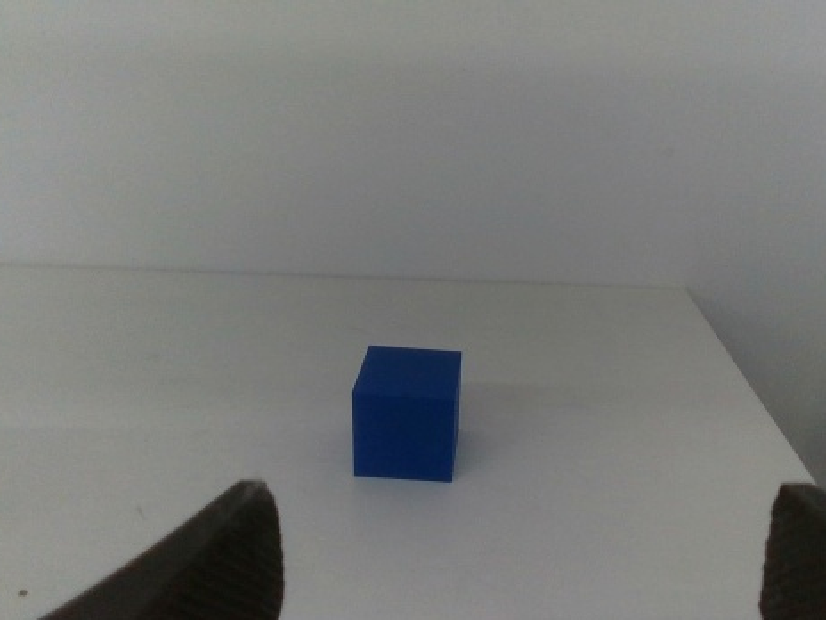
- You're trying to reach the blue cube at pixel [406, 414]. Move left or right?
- Left
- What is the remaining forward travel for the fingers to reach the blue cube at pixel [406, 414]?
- About 25.4 centimeters
